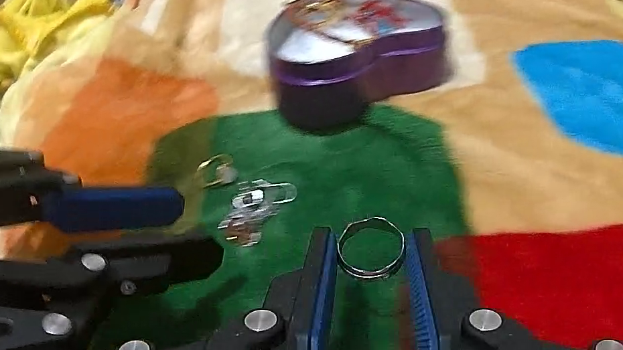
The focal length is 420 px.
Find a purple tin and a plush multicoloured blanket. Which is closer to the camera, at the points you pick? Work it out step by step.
Purple tin: at (338, 52), depth: about 18.8 cm
Plush multicoloured blanket: at (580, 170), depth: about 16.1 cm
Comparison: 16.1 < 18.8
Answer: plush multicoloured blanket
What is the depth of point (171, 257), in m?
0.120
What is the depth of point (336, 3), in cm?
25.0
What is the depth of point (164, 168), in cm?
19.0
